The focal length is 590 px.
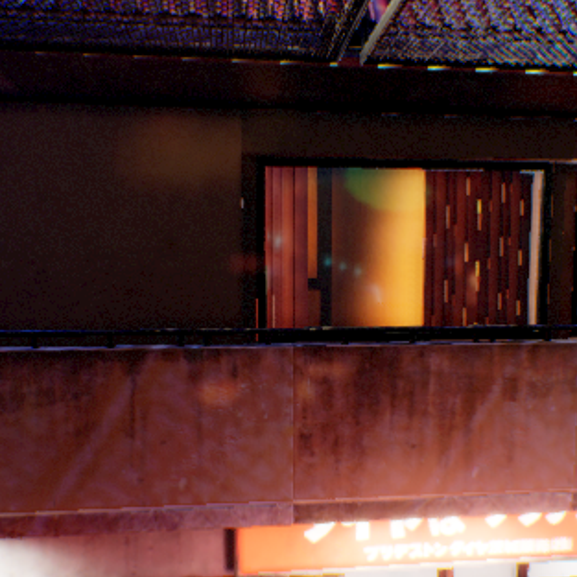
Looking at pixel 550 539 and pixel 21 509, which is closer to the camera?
pixel 21 509

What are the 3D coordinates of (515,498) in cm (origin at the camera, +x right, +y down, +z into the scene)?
(161, 150, 407)

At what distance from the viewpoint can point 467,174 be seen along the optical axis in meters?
5.67

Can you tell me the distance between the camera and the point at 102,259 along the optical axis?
5024 millimetres

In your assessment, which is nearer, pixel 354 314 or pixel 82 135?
pixel 82 135

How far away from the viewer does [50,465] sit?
3739 millimetres

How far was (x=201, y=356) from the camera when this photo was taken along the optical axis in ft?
12.5

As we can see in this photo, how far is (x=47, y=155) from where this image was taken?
496cm

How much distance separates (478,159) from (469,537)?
3.37 meters

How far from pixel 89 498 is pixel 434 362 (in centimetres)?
245

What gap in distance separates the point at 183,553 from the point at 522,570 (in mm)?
3482

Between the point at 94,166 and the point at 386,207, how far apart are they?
2.73 m

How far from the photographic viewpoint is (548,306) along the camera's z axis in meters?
5.55

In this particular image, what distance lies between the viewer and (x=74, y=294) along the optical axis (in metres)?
5.01

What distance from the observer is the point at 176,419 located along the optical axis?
3.80 metres

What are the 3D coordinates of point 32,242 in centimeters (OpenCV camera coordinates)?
(-213, -36, 497)

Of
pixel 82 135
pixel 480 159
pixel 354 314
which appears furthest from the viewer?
pixel 354 314

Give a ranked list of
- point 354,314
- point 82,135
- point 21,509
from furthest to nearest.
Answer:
point 354,314, point 82,135, point 21,509

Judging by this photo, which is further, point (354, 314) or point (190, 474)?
point (354, 314)

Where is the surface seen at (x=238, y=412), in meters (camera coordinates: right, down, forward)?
(-0.33, 0.82, 3.84)

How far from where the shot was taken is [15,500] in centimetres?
373

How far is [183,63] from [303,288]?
2288mm

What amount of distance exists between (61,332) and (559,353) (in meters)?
3.34
